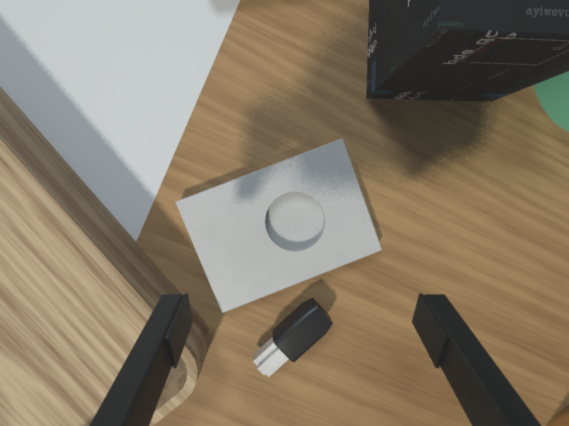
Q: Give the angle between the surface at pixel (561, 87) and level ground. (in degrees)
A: 84°
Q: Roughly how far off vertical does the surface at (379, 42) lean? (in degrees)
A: 0°
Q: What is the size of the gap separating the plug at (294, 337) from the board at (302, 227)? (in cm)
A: 1 centimeter
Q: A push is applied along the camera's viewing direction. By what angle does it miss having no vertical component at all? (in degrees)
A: 84°
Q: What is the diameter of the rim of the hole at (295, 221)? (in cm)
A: 3 centimeters
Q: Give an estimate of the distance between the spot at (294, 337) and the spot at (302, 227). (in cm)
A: 5 centimeters
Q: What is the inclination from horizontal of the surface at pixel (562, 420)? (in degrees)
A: 85°
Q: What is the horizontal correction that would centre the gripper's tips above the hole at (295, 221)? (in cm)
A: 2 centimeters
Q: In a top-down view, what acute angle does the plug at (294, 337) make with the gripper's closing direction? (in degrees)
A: 42°
